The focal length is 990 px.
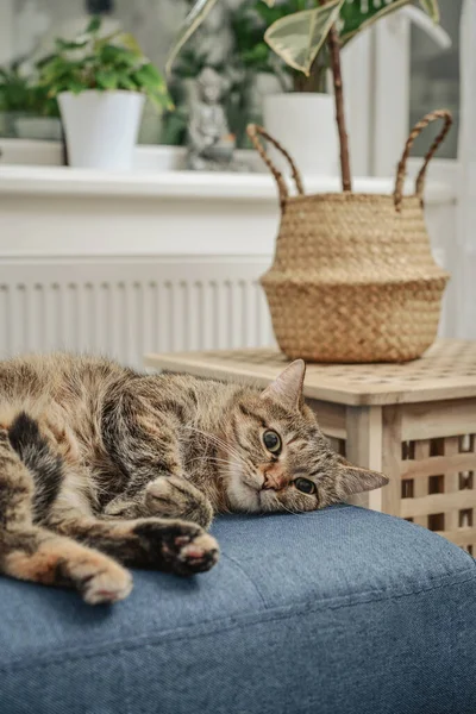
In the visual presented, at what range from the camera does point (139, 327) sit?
2396mm

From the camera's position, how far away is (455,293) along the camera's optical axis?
9.28ft

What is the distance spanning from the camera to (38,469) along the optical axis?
3.67 feet

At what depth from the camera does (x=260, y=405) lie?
138cm

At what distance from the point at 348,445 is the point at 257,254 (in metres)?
1.16

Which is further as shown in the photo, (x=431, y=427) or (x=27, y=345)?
(x=27, y=345)

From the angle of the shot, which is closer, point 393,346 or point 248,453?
point 248,453

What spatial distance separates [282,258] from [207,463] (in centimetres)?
58

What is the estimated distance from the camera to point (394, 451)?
145 cm

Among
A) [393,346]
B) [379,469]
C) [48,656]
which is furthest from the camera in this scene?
[393,346]

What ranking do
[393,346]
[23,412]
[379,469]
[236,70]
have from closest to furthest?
[23,412] < [379,469] < [393,346] < [236,70]

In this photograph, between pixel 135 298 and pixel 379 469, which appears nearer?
pixel 379 469

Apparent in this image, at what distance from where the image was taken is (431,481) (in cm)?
153

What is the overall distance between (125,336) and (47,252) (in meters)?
0.27

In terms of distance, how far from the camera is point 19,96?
8.00 ft

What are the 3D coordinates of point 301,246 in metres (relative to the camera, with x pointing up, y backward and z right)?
(0.20, -1.76, 0.11)

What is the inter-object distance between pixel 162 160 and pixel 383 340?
43.1 inches

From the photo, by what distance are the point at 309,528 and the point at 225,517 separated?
0.13 m

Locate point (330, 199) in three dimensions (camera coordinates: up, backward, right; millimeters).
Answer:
(276, -1735, 162)

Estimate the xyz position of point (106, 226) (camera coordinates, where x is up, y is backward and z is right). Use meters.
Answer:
(0.31, -2.38, -0.32)

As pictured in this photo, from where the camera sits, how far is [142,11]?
2572mm

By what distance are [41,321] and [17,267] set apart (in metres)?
0.14

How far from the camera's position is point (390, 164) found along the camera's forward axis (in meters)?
2.88
